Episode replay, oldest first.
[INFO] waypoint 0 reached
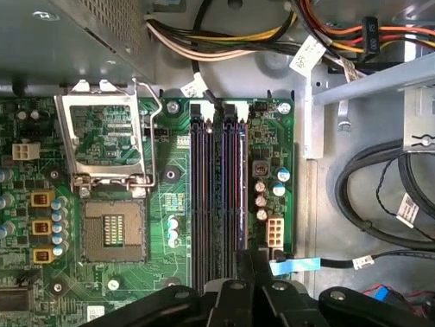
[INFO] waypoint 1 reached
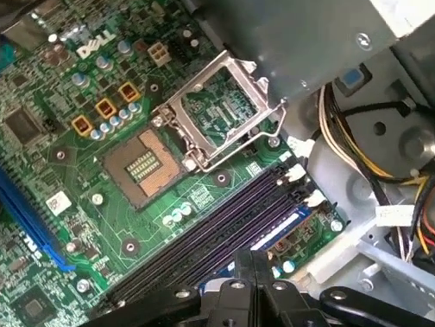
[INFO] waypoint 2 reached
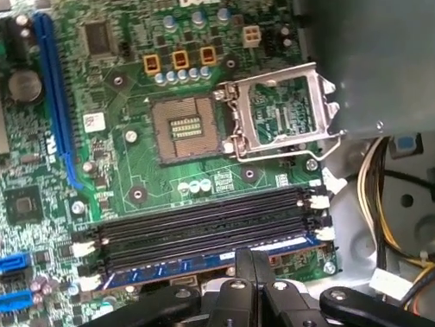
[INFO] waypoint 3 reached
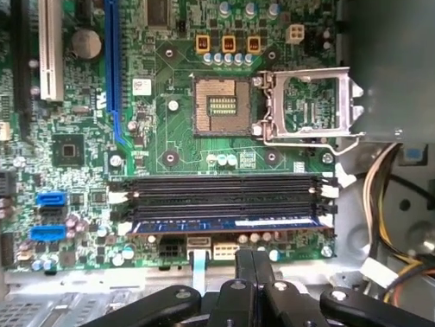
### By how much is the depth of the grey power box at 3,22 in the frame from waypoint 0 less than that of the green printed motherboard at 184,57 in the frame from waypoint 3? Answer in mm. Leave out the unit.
149

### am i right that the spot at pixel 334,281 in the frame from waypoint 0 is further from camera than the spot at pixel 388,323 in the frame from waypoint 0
Yes.

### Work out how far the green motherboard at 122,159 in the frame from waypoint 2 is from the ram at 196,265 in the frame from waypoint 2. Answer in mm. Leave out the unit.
82

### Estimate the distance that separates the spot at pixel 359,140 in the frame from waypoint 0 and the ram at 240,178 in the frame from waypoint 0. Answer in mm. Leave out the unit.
93

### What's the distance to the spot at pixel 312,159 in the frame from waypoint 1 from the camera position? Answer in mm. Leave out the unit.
241

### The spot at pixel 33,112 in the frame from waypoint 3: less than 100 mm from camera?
No.

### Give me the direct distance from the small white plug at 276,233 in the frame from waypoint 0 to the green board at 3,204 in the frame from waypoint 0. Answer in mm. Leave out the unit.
171

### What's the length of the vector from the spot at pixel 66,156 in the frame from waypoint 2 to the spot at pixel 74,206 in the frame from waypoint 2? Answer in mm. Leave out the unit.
34

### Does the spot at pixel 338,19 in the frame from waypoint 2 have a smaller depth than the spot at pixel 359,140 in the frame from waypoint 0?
Yes.

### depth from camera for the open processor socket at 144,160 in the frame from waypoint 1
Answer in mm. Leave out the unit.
225

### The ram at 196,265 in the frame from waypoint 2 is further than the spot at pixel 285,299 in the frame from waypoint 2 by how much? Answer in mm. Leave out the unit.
102

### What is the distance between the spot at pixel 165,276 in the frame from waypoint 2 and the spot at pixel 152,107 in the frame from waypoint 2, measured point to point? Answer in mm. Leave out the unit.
105

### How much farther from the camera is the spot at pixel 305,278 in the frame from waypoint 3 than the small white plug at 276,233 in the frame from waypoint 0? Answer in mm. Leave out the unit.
50

